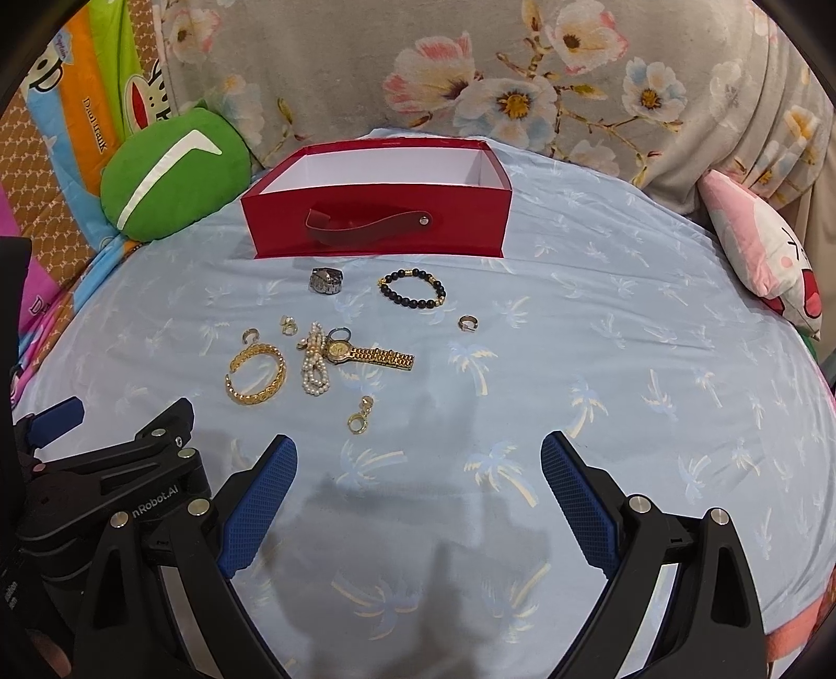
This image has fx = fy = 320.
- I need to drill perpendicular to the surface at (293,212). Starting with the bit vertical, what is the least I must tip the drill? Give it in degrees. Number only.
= 88
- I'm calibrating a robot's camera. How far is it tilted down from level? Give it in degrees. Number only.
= 46
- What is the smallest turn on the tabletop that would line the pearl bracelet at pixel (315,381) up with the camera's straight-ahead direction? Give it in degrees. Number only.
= 19
